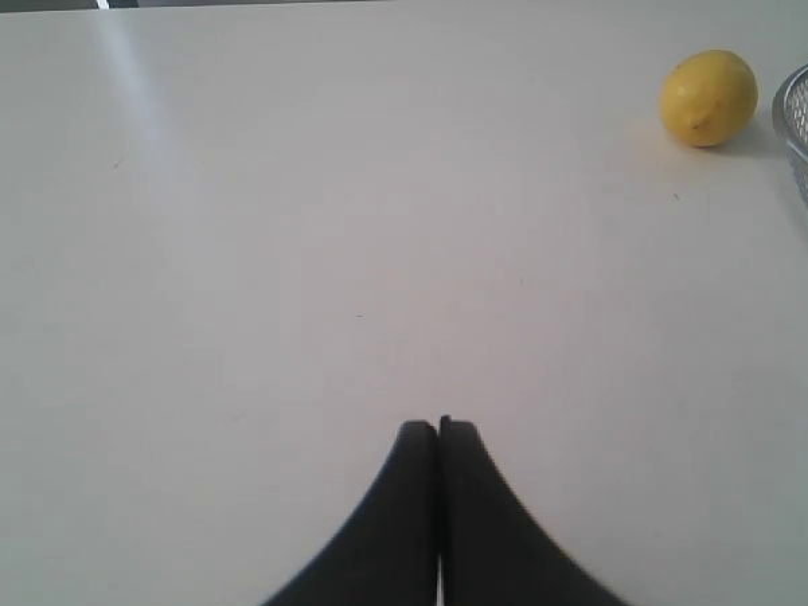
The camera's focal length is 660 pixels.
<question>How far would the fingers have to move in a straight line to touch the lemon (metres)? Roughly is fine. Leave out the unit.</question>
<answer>0.33</answer>
